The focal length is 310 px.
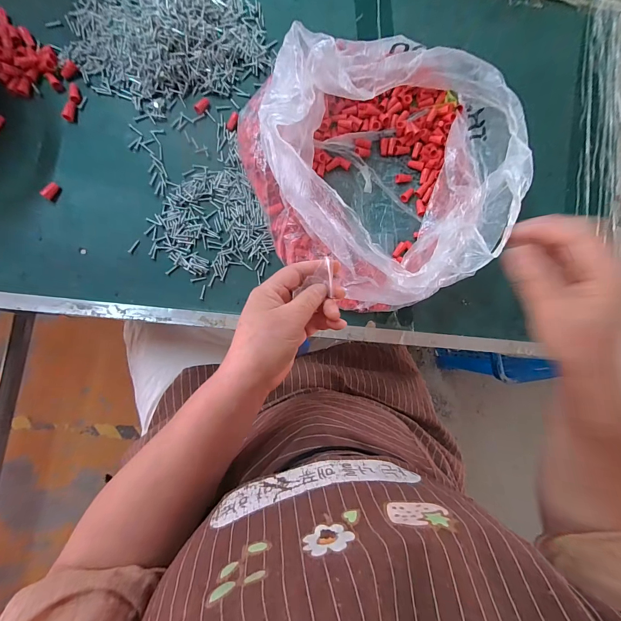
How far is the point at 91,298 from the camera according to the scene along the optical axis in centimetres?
40.4

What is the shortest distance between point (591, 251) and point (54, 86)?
2.031 ft

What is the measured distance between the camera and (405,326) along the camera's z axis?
17.73 inches

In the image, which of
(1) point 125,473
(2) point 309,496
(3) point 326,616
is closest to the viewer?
(3) point 326,616

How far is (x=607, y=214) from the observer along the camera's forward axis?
494 millimetres

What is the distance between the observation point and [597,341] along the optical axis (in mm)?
227

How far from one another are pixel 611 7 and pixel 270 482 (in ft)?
2.87

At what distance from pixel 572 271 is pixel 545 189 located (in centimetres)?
35.9

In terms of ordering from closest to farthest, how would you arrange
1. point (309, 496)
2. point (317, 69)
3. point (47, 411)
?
point (309, 496)
point (317, 69)
point (47, 411)

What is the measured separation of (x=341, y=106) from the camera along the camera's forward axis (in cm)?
45.0

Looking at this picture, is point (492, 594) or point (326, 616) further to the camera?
point (492, 594)

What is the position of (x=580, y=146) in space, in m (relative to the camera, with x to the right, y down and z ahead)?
(0.437, -0.266, 0.499)

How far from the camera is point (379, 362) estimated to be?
51.0cm

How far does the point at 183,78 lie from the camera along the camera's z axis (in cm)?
42.2

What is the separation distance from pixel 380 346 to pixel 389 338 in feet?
0.32

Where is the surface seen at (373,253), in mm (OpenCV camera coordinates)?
(66, -60, 324)

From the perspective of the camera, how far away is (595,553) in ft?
0.79

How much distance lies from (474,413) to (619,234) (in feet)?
3.25

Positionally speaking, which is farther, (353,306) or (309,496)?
(353,306)

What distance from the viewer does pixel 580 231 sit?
0.22 m

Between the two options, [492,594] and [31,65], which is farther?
[31,65]

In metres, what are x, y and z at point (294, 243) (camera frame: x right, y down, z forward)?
(-0.022, -0.090, 0.413)

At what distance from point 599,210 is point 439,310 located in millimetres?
319
